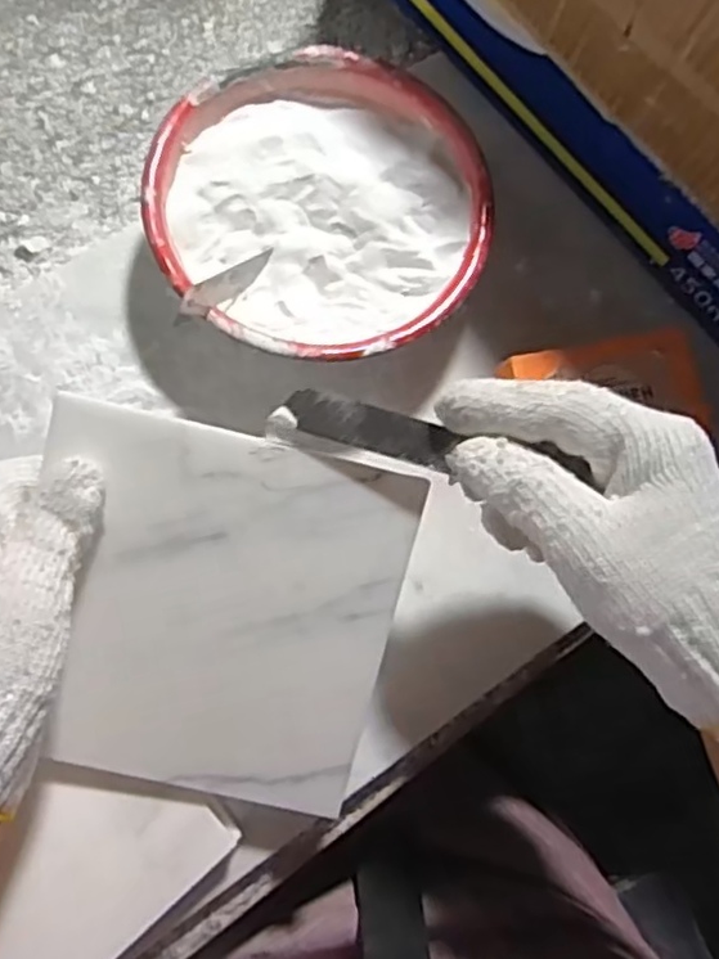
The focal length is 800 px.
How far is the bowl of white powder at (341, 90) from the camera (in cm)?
41.7
